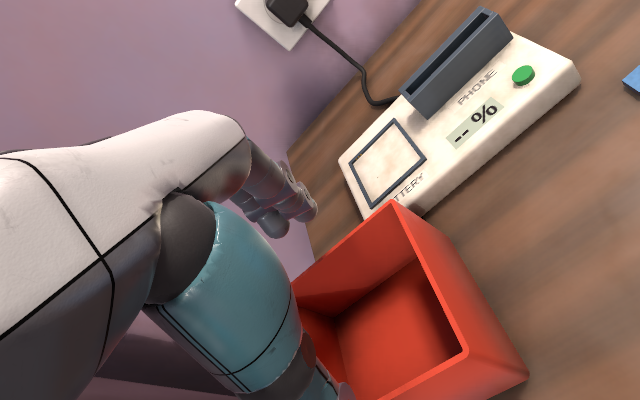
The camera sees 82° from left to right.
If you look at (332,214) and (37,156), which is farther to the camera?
(332,214)

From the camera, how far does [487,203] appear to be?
0.892 ft

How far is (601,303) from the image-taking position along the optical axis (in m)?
0.197

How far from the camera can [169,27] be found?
1.403 ft

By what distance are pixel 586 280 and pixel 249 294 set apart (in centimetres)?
20.1

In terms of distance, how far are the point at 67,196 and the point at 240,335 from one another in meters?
0.055

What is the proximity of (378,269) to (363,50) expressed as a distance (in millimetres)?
325

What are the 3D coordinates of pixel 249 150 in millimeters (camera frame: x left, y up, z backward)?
(29, 20, -151)

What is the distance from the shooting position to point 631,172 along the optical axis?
0.697 feet

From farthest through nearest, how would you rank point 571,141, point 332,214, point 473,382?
point 332,214, point 571,141, point 473,382

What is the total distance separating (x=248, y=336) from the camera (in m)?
0.102

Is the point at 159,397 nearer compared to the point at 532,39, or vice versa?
the point at 532,39

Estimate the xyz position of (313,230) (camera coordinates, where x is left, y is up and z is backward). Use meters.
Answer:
(0.007, -0.035, -0.418)

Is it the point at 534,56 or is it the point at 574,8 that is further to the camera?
the point at 574,8

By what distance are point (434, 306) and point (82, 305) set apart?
241 millimetres

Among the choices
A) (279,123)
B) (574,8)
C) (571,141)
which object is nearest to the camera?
(571,141)

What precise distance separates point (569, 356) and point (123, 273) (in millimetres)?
224

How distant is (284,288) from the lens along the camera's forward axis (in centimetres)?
11.1

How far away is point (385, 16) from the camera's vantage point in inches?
18.56

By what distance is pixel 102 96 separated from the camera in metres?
0.460

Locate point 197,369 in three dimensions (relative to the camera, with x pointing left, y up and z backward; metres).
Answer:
(0.307, -0.425, -0.919)

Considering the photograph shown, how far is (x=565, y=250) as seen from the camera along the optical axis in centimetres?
22.1

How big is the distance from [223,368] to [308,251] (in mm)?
624
